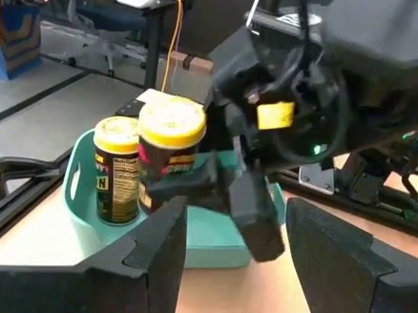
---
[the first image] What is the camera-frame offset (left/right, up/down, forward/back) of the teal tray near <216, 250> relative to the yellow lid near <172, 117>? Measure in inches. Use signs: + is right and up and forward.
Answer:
(1.4, -4.6, 1.9)
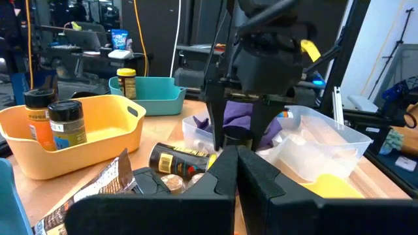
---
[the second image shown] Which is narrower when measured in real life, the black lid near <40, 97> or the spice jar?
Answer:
black lid
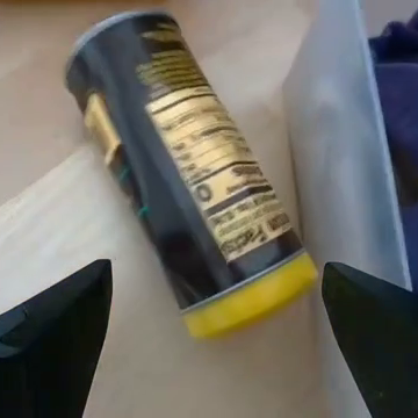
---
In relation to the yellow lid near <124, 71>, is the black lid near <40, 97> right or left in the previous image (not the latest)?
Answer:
left
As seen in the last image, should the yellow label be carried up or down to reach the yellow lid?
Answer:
down
